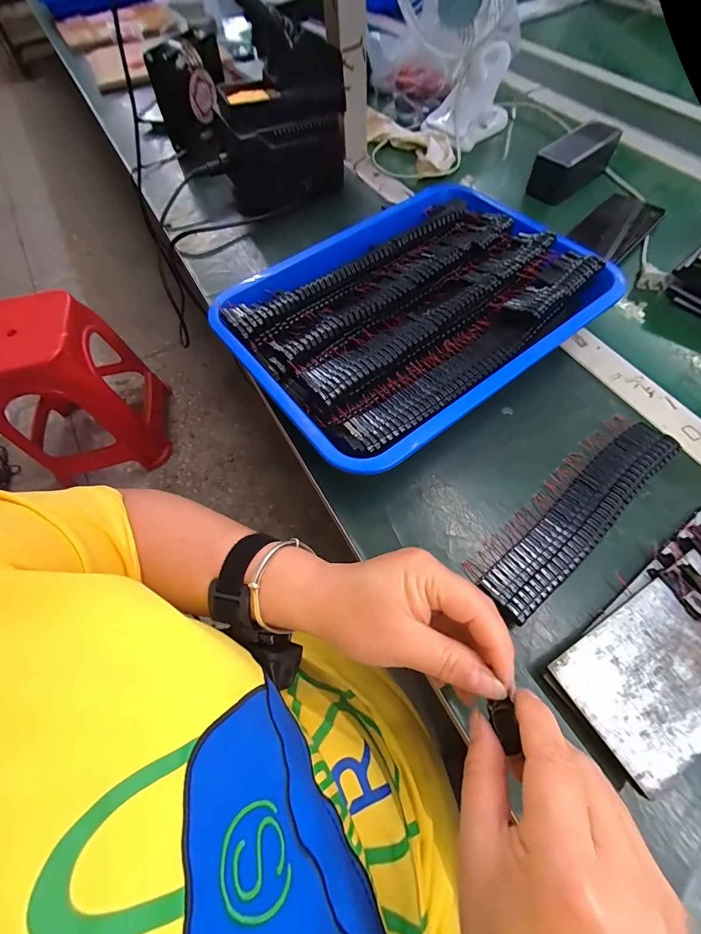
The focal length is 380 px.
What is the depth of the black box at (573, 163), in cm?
51.8
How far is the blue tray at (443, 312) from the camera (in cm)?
38.8
